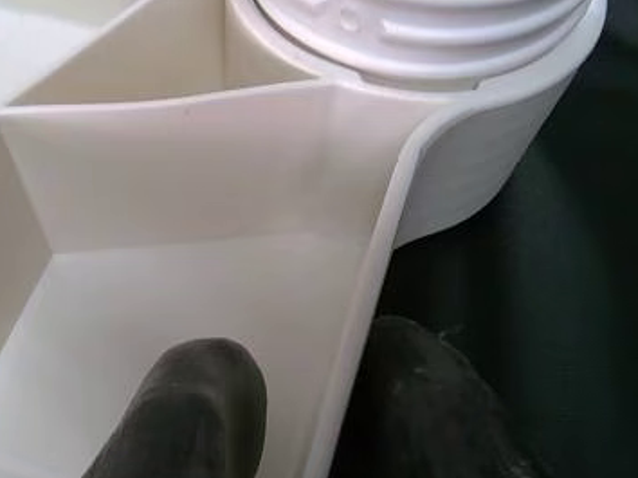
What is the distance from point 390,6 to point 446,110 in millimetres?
17

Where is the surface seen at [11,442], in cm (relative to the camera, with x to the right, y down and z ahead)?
(-5.1, 3.4, 11.5)

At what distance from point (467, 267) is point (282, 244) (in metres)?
0.034

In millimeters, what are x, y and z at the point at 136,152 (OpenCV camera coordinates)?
(-29, -14, 115)

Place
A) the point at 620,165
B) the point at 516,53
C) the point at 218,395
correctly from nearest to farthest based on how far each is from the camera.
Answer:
the point at 218,395 < the point at 516,53 < the point at 620,165

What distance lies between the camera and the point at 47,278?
0.437 feet

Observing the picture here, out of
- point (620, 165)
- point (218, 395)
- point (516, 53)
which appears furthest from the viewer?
point (620, 165)

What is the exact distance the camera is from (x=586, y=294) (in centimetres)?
13.3

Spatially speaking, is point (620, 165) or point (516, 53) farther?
point (620, 165)

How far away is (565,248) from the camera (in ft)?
0.456

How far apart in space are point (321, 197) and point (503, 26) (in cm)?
4.1

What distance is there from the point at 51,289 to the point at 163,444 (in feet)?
0.251

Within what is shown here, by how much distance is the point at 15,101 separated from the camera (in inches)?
4.52

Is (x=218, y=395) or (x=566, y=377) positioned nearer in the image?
(x=218, y=395)

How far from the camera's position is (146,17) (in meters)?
0.121

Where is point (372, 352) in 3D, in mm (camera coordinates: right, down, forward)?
(6, 14, 88)

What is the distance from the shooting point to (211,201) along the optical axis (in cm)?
12.6

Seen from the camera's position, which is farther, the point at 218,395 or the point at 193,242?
the point at 193,242

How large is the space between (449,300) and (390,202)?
38mm

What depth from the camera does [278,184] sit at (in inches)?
4.86

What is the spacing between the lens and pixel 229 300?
0.429 feet

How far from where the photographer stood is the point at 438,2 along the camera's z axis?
3.74 inches
